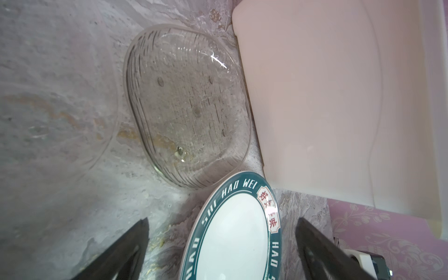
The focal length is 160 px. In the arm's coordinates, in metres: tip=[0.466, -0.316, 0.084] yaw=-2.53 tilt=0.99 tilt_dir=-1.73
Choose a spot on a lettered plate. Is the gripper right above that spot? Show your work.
Lettered plate: pixel (232, 232)
Going straight down, the gripper lands at: (167, 207)
Offset right in the image ≈ 0.083 m
Offset up in the image ≈ -0.040 m
Image right, in the arm's axes = (cos(yaw), sin(yaw)) = (cos(-2.53), sin(-2.53)) = (-0.819, -0.574)
Image up, in the arm's axes = (-sin(yaw), cos(yaw)) = (0.574, -0.819)
Move = offset right · image right + offset up · image up = 0.083 · (-0.819, -0.574) + (-0.040) · (0.574, -0.819) = (-0.091, -0.015) m
Goal = tip + move = (0.466, -0.316) + (-0.091, -0.015) = (0.375, -0.331) m
Length of the move = √((-0.091)² + (-0.015)²) = 0.092 m
Lined up (within 0.02 m)? 0.092 ≥ 0.02, so no
